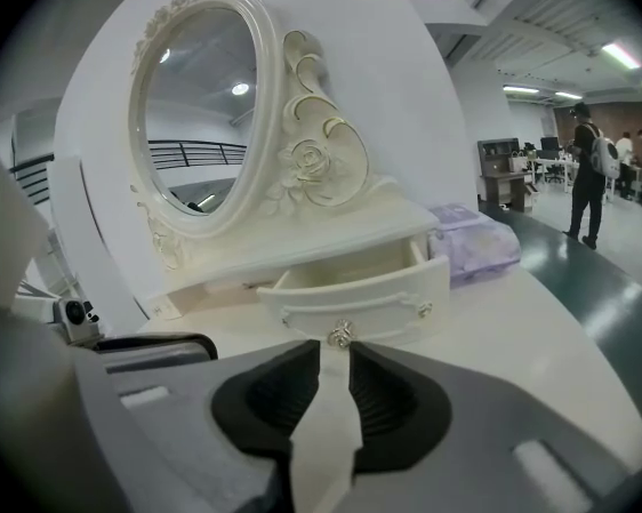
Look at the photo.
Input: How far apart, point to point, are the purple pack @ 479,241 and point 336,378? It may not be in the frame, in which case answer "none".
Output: 0.204 metres.
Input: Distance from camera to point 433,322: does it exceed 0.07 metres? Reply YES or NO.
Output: YES.
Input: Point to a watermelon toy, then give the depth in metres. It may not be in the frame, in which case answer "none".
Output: none
